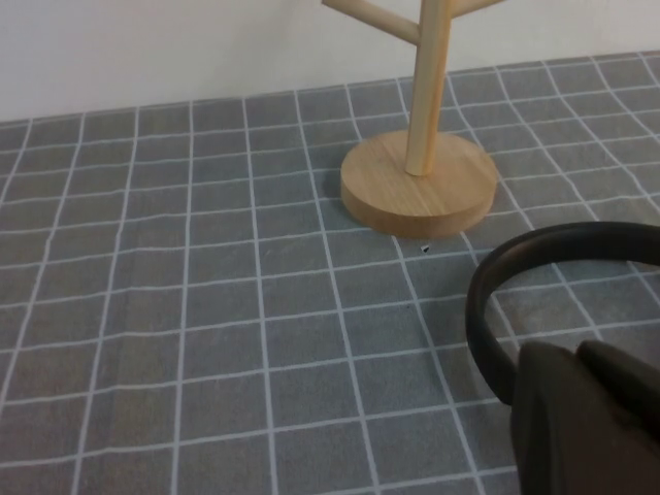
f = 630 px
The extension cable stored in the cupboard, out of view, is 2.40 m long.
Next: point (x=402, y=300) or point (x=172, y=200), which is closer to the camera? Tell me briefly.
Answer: Going with point (x=402, y=300).
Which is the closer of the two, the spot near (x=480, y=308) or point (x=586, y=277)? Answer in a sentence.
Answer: The spot near (x=480, y=308) is closer.
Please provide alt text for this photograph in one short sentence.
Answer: A wooden stand and a curved black object rest on a grey surface with a pale grid pattern.
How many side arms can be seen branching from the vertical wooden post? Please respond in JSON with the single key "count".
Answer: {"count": 2}
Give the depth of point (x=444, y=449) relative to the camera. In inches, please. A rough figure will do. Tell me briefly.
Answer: Estimated at 13 in.
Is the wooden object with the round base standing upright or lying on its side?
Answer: The wooden object is standing upright.
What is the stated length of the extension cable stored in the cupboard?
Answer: 2.40 m
